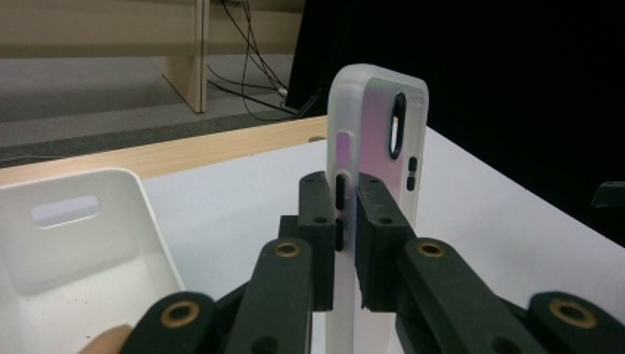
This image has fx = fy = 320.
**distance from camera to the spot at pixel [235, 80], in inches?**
86.2 in

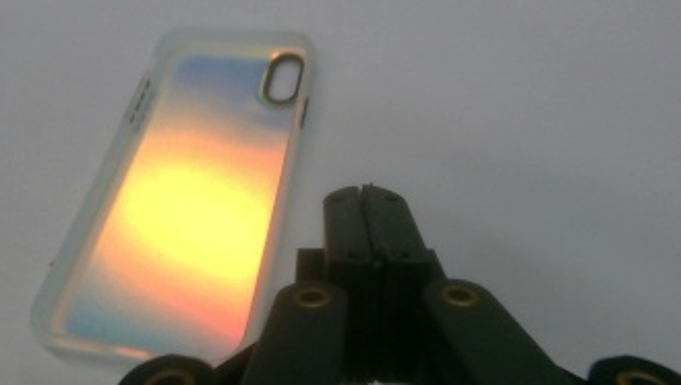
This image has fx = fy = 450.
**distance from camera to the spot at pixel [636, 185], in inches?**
7.4 in

